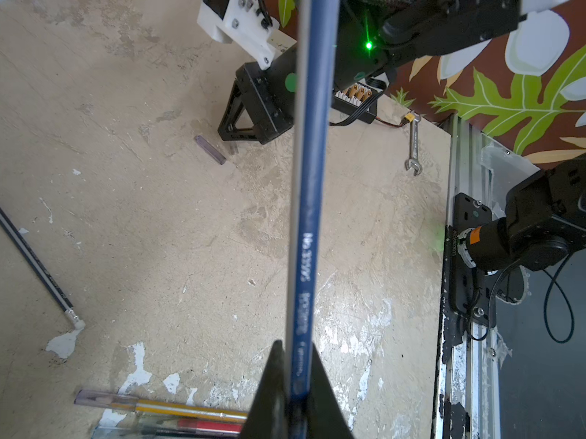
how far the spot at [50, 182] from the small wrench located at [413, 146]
52.5cm

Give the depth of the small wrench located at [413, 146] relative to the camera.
45.4cm

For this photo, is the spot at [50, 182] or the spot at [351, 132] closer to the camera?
the spot at [50, 182]

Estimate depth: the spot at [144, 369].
22.5cm

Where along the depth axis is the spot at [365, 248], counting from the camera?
34.4cm

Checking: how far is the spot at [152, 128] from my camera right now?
31.7cm

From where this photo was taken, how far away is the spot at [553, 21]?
37.7cm

